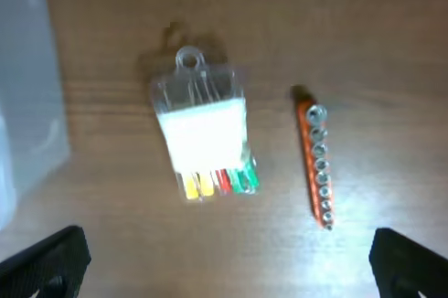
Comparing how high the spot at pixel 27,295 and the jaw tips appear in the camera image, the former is lower.
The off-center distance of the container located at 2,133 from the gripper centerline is 197 millimeters left.
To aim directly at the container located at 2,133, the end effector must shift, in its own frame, down.
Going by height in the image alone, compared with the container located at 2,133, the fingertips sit lower.
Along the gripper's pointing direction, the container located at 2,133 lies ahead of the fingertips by 160 millimeters.
